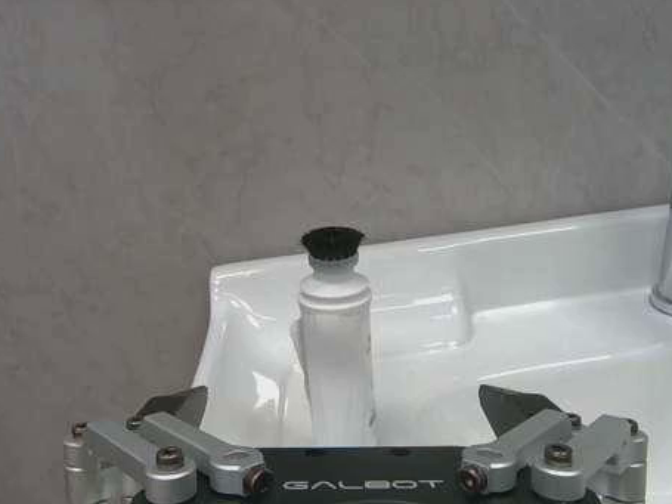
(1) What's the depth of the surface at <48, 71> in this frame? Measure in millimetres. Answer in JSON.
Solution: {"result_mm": 456}
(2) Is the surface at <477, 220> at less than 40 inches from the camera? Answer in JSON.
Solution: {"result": true}
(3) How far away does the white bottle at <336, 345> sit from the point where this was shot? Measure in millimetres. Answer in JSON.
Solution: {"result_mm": 299}
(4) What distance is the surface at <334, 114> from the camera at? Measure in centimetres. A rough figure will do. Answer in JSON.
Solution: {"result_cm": 48}
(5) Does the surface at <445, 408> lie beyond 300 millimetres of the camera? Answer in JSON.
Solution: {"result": true}
